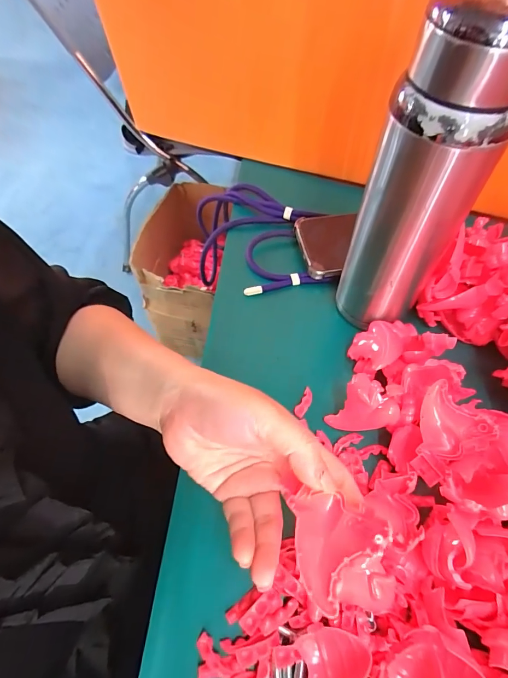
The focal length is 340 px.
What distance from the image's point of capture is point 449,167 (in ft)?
0.72

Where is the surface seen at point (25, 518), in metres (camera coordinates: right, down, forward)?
(-0.113, 0.091, 0.175)

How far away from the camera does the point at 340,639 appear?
197 mm

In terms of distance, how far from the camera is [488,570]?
0.657 ft

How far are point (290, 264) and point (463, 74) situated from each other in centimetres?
26.4

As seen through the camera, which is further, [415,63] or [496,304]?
[496,304]

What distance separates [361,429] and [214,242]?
12.07 inches

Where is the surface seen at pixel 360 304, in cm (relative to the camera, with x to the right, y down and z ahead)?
(11.1, -3.3, 34.8)

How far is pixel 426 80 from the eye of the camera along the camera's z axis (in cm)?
21.1

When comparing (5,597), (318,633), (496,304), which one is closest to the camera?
(5,597)

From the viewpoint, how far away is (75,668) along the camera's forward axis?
214mm

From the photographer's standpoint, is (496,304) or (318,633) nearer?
(318,633)

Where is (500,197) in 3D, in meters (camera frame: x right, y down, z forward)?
(0.358, -0.201, 0.488)

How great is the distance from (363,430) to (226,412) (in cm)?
14.8

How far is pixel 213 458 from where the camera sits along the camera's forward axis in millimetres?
225

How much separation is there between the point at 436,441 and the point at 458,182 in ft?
0.63

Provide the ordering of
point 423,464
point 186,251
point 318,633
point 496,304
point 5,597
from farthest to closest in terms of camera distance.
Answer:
point 186,251 > point 496,304 > point 423,464 > point 318,633 > point 5,597

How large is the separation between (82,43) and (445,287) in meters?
1.11

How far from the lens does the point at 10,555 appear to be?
0.16 meters

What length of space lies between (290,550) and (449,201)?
27.9cm

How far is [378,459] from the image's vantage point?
28.6 centimetres

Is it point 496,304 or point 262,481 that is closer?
point 262,481

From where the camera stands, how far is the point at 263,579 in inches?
6.54
